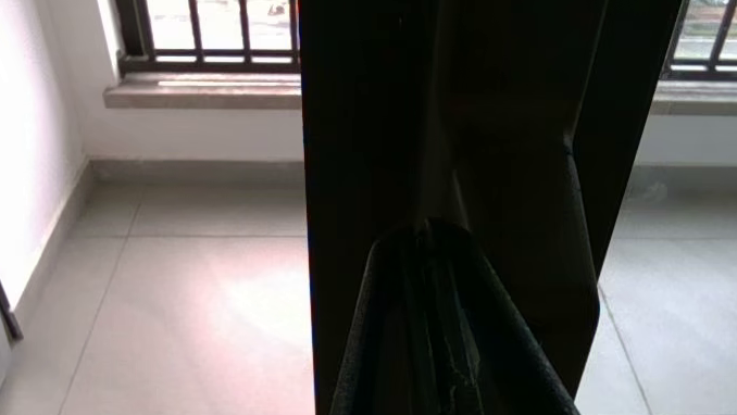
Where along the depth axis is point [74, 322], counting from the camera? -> Around 1579 millimetres
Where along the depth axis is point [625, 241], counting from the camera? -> Around 1825 millimetres
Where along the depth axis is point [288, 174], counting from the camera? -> Around 2029 millimetres
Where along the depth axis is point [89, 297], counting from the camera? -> Around 1643 millimetres
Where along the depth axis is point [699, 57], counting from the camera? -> Around 2050 millimetres
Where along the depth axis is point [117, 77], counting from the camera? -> Around 1906 millimetres
